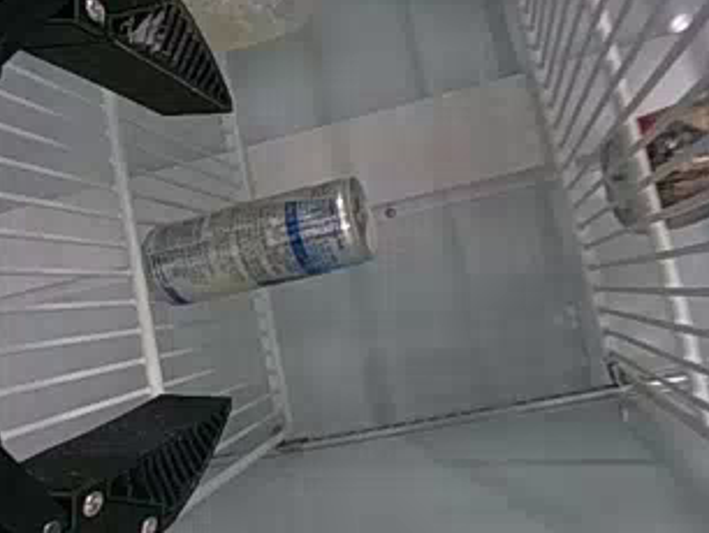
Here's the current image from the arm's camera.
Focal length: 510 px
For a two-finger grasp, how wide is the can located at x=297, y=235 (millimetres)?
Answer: 49 millimetres
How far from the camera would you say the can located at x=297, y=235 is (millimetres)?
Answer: 281 millimetres
